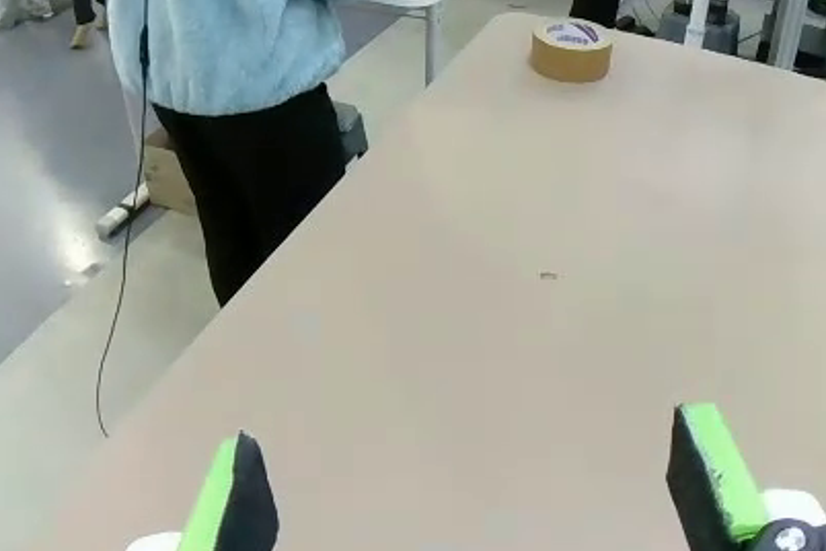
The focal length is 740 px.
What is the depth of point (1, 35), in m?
3.29
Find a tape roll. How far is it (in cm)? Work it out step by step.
Position in the image: (572, 50)
Edges: (533, 51), (611, 51)
Span in pixels = 611 - 533 = 78 px
Real span ≈ 10.3 cm
Distance = focal length * real span / span in pixels = 740 * 10.3 / 78 = 97.7 cm
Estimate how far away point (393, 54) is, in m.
2.93
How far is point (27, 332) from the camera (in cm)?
176.4
